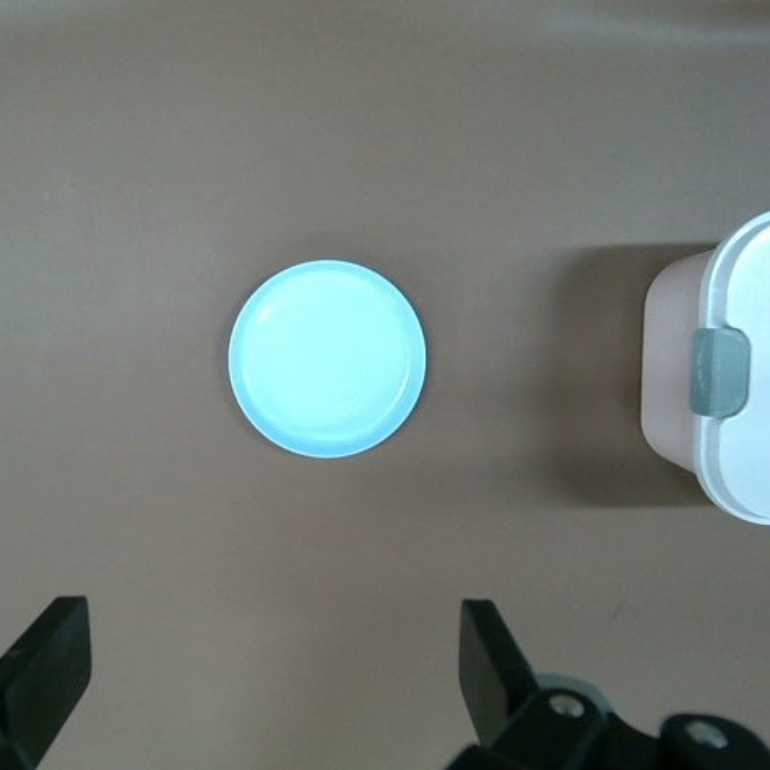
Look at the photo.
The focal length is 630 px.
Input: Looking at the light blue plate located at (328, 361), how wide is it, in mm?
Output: 183mm
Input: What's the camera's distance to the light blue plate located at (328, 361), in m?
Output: 0.600m
